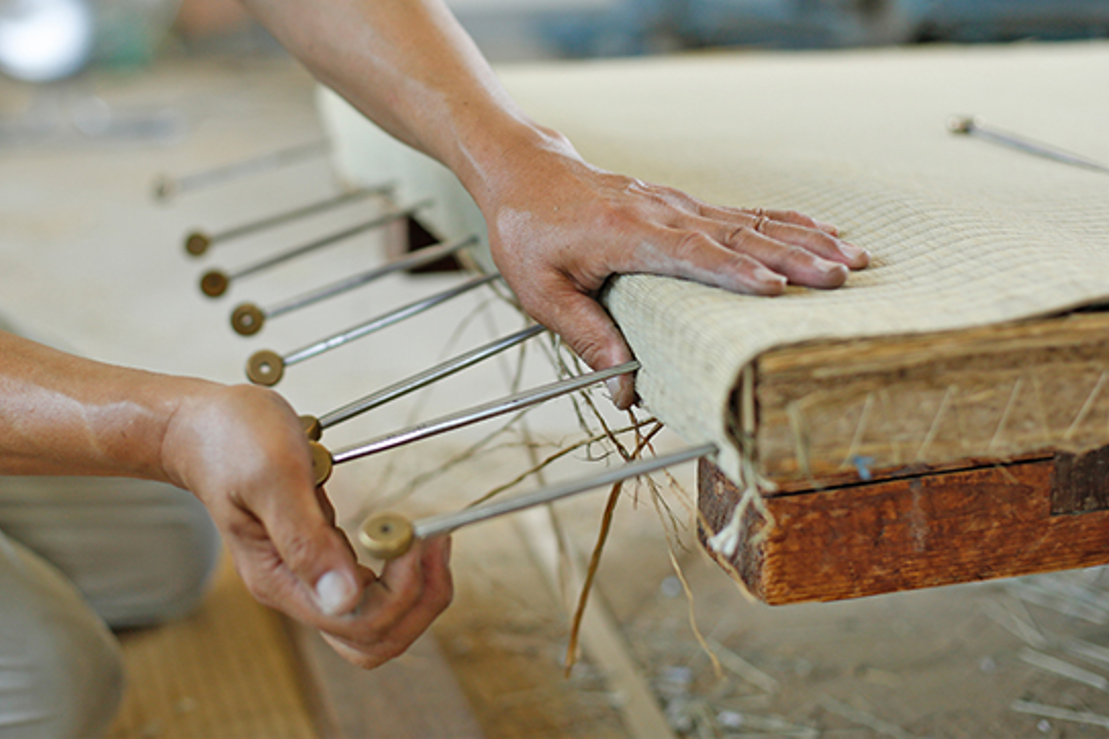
[request] From where this photo was taken, how far away is the long metal needle @ (405, 533)?
[reply] Roughly 25.1 in.
[request] Range to the surface at (924, 497)?
[reply] Maybe 27.6 in.
[request] Check: the surface at (45, 433) nearer than 17 in to camera?
[reply] no
[request] Quick check: how far is the surface at (924, 497) from the long metal needle @ (405, 533)?
[reply] Just about 9.1 in.
[request] Estimate how far the surface at (272, 431) lies from the surface at (45, 433) in the physical scene.
[reply] It comes to 4.9 in.
[request] Let me know the depth of the surface at (135, 386).
[reply] Approximately 28.0 in.
